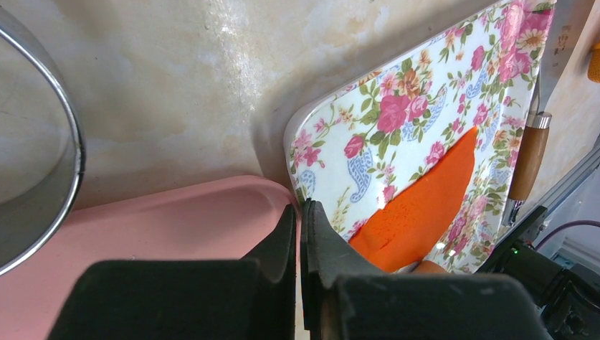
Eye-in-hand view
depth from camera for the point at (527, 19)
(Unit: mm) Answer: 209 millimetres
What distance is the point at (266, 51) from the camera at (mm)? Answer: 121 millimetres
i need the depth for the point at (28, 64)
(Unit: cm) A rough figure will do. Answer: 8 centimetres
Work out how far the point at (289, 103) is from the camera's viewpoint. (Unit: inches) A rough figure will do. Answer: 5 inches
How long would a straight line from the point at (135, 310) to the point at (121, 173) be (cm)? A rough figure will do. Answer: 9 centimetres
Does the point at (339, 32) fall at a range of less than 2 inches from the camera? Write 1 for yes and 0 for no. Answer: 0
